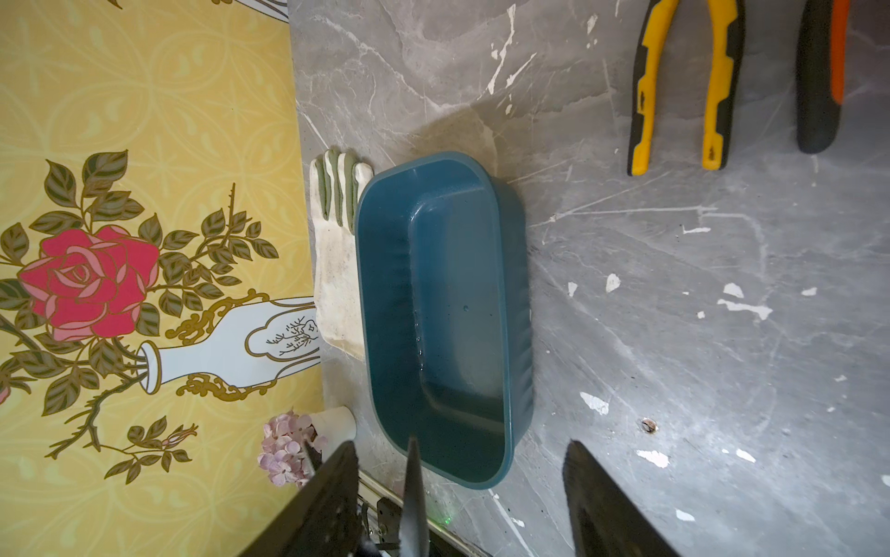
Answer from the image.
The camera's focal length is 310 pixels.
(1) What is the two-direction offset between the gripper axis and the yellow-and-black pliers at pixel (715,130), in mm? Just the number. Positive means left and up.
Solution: -141, 80
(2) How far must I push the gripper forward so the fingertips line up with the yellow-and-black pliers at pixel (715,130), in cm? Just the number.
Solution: 12.6
